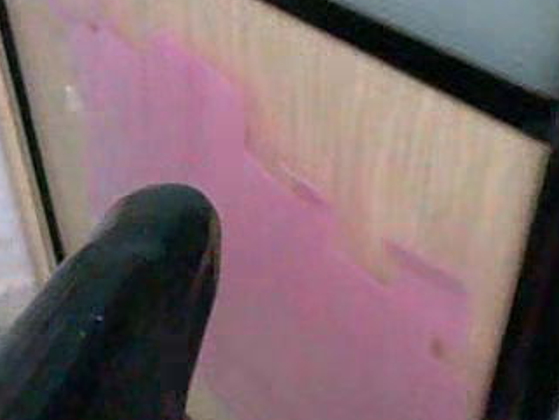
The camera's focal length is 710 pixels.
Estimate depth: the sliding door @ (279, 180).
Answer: around 0.470 m
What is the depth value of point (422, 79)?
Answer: around 0.331 m
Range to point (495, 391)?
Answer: around 0.361 m
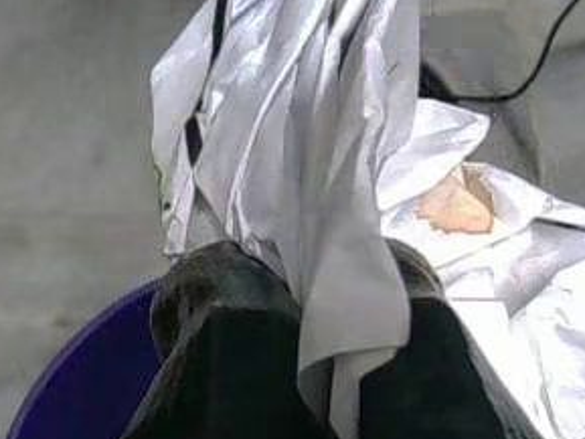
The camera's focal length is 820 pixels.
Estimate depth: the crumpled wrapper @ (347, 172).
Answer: around 0.083 m
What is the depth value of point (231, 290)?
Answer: around 0.075 m
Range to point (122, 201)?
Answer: around 0.787 m
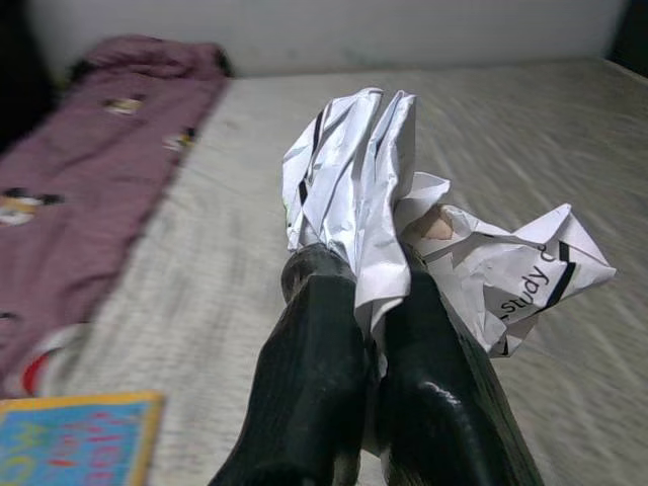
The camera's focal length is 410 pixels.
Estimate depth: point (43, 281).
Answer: around 0.601 m
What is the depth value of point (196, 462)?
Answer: around 0.423 m
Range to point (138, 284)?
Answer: around 0.628 m
